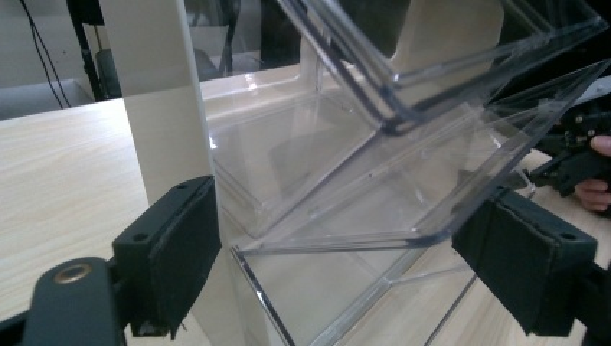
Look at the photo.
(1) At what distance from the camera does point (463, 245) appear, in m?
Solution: 0.09
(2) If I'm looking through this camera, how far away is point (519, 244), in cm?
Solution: 7
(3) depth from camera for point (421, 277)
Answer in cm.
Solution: 28
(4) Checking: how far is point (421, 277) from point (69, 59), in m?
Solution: 1.55
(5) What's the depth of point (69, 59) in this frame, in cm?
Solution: 126
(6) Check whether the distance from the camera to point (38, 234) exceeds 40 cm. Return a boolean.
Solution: false
